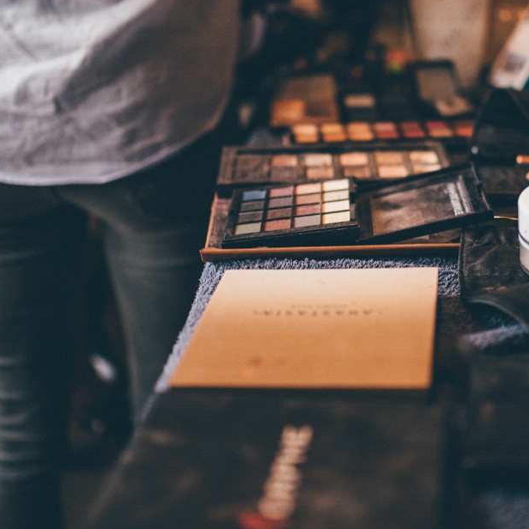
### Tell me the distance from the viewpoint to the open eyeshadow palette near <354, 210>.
82.6 cm

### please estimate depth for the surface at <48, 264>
99.3 cm

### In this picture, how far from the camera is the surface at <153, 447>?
60.3 cm

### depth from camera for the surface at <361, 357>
66.9 cm

